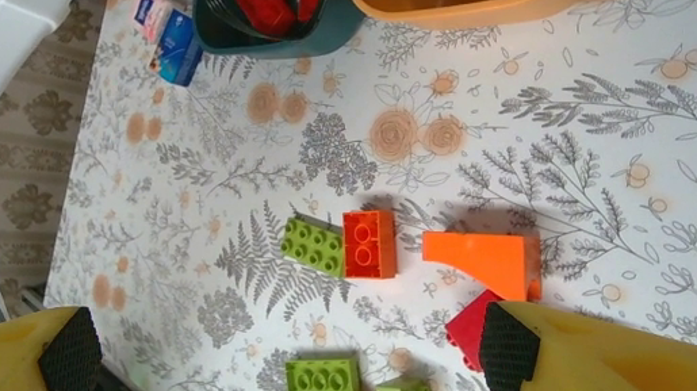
**Question:** Need depth of the green brick at pixel (x=329, y=382) from the camera. Give it in mm.
**Answer:** The depth at the green brick at pixel (x=329, y=382) is 393mm.

**Question:** Need depth of the orange lego at pixel (x=368, y=230) from the camera. Give it in mm.
**Answer:** The depth at the orange lego at pixel (x=368, y=230) is 380mm.

**Question:** What's the minimum gripper opening that fits around the orange lego at pixel (x=368, y=230)? Give it in mm.
**Answer:** The span of the orange lego at pixel (x=368, y=230) from edge to edge is 36mm.

**Question:** Can you estimate how far the green brick at pixel (x=329, y=382) is from the orange lego at pixel (x=368, y=230)? Give it in mm.
**Answer:** A string stretched from the orange lego at pixel (x=368, y=230) to the green brick at pixel (x=329, y=382) would measure 120mm.

